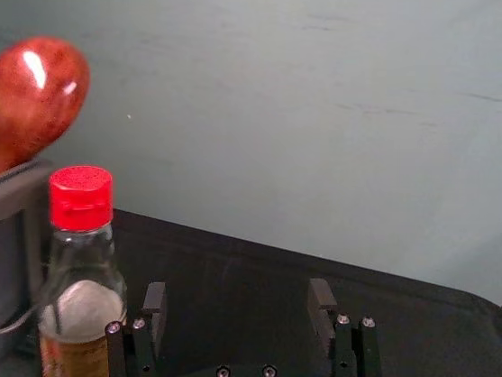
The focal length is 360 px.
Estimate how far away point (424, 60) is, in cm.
59.6
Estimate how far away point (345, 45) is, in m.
0.617
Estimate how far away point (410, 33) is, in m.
0.588
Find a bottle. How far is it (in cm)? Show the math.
Pixel: (84, 287)
Edge pixels: (50, 271), (118, 271)
Apparent span = 118 - 50 = 68 px
Actual span ~ 3.5 cm
Distance from the camera = focal length * actual span / apparent span = 360 * 3.5 / 68 = 18.5 cm
